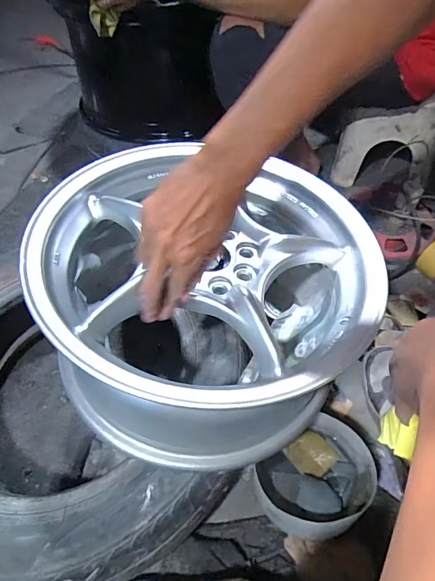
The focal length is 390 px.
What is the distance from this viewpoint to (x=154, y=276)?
368 millimetres

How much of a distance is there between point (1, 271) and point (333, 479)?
63.3cm

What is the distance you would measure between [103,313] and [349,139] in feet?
2.695

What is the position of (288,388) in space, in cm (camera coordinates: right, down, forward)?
(6.4, 8.8, 35.4)

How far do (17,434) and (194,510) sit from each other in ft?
1.228

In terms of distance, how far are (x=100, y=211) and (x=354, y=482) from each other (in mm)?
516

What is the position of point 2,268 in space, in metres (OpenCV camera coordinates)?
(-0.376, -0.038, 0.683)

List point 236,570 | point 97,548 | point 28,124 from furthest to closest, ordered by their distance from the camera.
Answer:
point 28,124
point 236,570
point 97,548

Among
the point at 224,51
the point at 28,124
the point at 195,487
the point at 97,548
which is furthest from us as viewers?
the point at 28,124

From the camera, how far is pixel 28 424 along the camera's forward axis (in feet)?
2.251

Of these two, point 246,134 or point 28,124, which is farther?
point 28,124

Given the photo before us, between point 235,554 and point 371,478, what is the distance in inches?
8.53

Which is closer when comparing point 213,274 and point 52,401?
point 213,274

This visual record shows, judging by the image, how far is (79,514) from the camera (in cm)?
44.9

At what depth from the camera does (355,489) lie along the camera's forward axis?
54.8 centimetres

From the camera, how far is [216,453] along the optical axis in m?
0.477

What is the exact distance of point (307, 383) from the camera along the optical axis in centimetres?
35.8

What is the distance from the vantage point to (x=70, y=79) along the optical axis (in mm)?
1346

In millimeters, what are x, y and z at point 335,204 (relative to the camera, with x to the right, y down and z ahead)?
(164, -118, 543)

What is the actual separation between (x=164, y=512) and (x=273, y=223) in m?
0.417

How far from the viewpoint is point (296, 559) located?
54.0 centimetres

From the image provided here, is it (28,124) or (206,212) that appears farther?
(28,124)

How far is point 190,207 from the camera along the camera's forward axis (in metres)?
0.349
